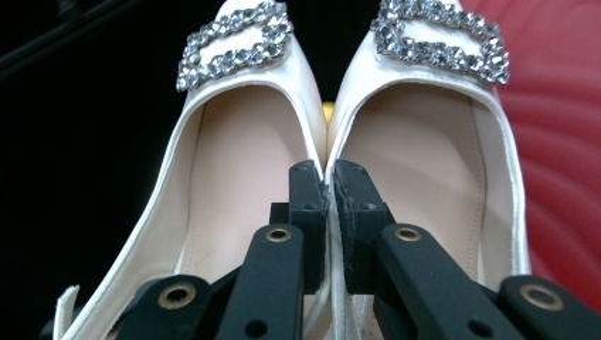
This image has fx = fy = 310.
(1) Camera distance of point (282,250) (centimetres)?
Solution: Approx. 6.7 cm.
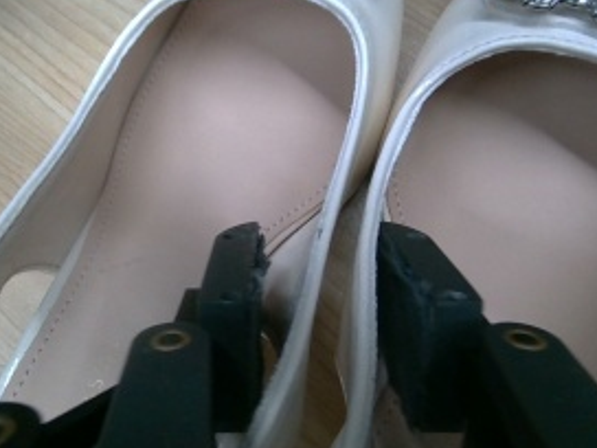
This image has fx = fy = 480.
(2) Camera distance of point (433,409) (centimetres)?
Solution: Approx. 7.6 cm.
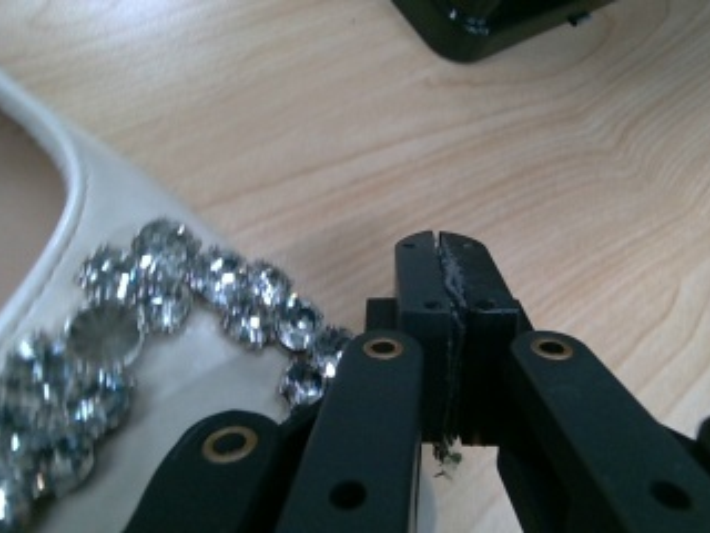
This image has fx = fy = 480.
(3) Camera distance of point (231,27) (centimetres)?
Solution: Approx. 13.6 cm.
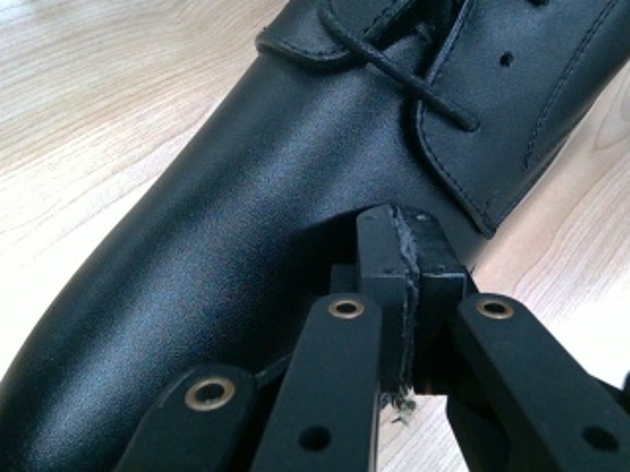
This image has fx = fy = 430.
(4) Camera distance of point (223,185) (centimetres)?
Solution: Approx. 10.0 cm.
